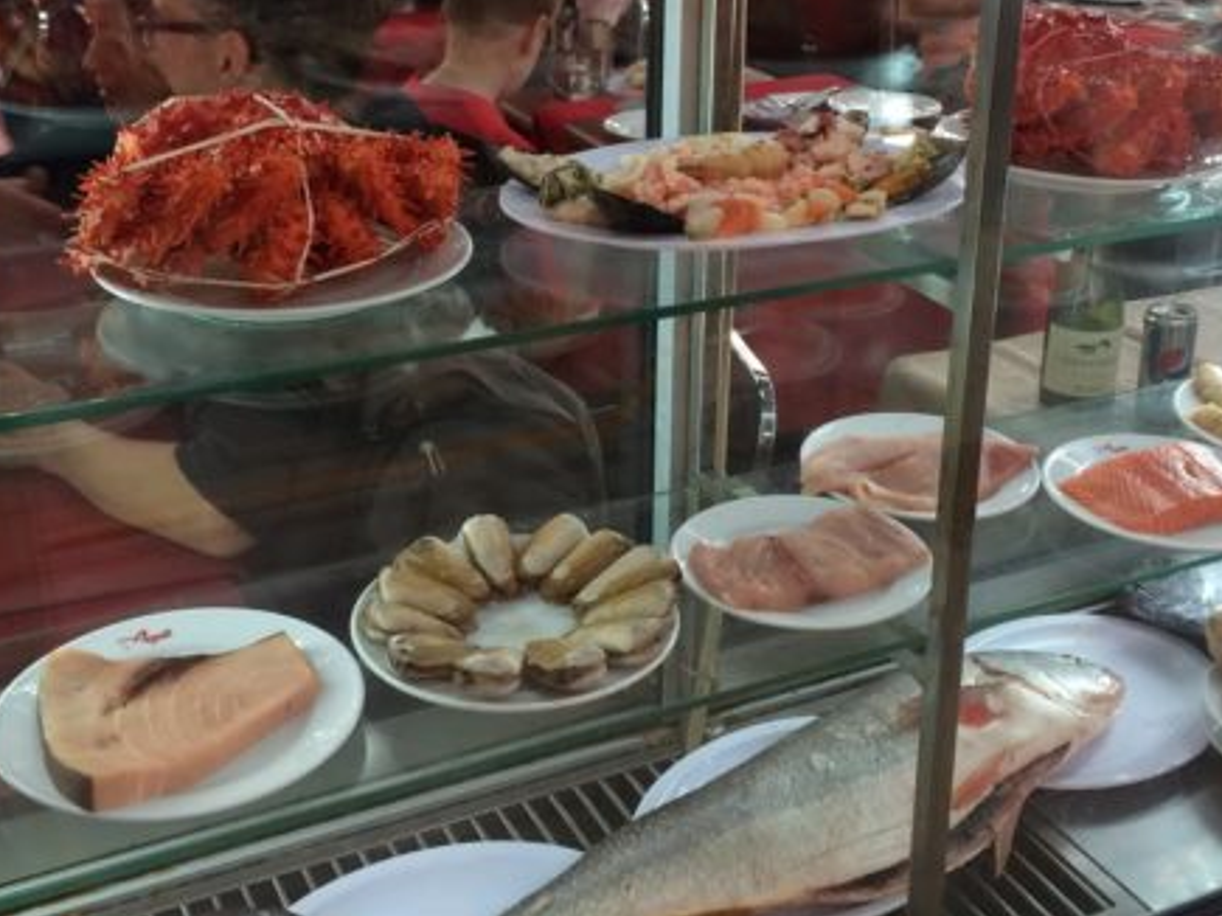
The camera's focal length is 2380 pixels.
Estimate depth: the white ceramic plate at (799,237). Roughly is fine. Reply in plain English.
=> 183 centimeters or so.
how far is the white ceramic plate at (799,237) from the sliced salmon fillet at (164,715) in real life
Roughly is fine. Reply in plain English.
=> The distance is about 60 centimeters.
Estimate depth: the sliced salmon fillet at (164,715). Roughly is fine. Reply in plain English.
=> Roughly 180 centimeters.
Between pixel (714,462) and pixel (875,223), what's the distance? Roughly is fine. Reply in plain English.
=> It's about 43 centimeters.
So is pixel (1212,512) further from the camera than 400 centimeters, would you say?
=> Nope.
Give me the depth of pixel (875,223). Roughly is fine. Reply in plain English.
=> It's 187 centimeters away.
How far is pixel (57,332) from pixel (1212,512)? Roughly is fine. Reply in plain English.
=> ~104 centimeters
